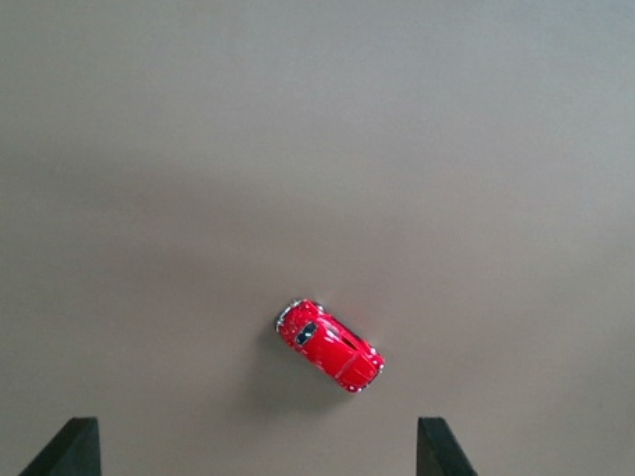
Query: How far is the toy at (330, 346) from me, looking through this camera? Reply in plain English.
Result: From the lens, the toy at (330, 346) is about 495 mm away.
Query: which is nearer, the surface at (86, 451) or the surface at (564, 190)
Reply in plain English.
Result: Of the surface at (86, 451) and the surface at (564, 190), the lower depth value goes to the surface at (86, 451).
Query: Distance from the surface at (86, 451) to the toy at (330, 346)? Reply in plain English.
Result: The vector from the toy at (330, 346) to the surface at (86, 451) has a length of 363 mm.
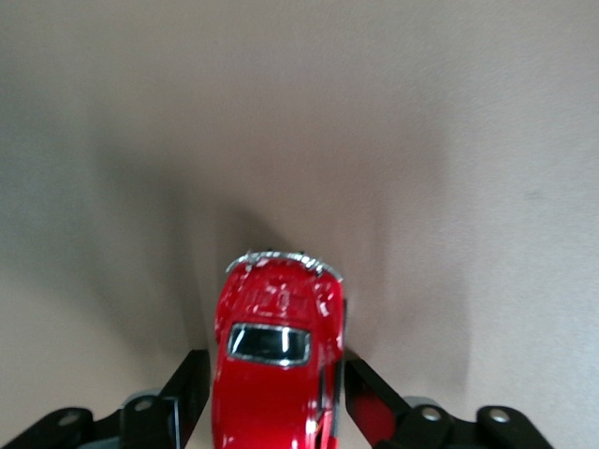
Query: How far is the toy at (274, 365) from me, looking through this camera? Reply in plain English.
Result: From the lens, the toy at (274, 365) is about 113 mm away.
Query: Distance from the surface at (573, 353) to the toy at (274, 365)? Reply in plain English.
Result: The vector from the toy at (274, 365) to the surface at (573, 353) has a length of 102 mm.
